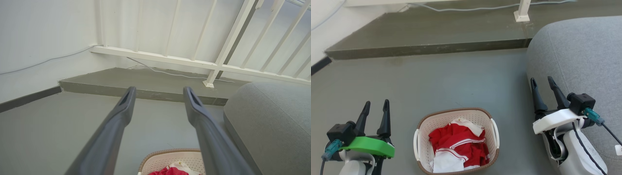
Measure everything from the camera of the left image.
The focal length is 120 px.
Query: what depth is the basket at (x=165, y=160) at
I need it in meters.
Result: 0.419 meters
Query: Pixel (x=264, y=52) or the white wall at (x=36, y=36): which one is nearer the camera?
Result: the white wall at (x=36, y=36)
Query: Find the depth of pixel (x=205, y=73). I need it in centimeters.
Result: 108.2 centimeters
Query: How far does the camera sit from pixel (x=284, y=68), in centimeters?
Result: 86.9 centimeters
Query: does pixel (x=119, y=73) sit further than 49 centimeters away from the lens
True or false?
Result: true
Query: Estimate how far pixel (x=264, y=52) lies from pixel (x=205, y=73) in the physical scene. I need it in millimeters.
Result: 446 millimeters
